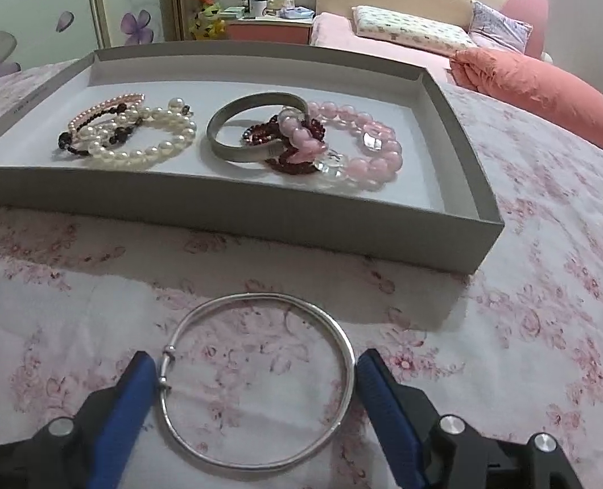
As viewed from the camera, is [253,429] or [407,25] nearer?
[253,429]

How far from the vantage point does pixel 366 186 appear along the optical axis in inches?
7.66

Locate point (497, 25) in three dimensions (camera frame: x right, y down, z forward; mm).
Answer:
(1213, -1318, 1540)

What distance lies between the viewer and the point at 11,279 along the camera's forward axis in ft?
0.428

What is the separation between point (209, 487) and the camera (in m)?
0.089

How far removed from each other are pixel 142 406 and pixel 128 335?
0.039 metres

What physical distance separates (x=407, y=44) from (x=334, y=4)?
58.3cm

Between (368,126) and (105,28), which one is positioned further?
(105,28)

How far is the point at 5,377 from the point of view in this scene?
3.88 inches

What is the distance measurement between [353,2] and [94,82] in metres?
1.977

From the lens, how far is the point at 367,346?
13.1 centimetres

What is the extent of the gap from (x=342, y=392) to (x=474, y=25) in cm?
226.9

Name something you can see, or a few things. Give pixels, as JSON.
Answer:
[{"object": "thin silver bangle", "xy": [259, 383]}, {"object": "grey metal bangle", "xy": [253, 136]}]

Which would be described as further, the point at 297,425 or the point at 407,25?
the point at 407,25

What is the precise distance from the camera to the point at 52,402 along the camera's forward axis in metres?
0.097

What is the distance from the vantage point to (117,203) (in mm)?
151

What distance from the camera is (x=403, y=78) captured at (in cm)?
28.1

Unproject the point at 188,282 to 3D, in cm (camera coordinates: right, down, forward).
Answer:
(-4.8, 1.6, 14.2)
